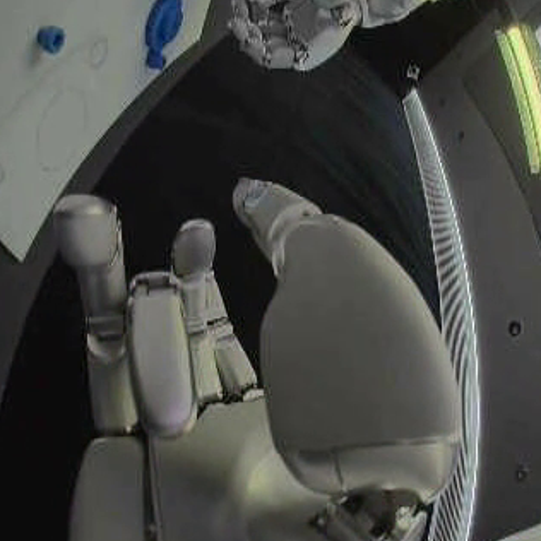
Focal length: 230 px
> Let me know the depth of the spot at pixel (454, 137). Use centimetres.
192.9 cm
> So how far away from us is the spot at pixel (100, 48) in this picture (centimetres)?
13.1 cm
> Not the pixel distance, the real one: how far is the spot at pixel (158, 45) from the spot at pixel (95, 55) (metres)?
0.096 m
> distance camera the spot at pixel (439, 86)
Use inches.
86.7 in
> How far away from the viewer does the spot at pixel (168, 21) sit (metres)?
0.186 m
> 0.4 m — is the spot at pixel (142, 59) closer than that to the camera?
yes
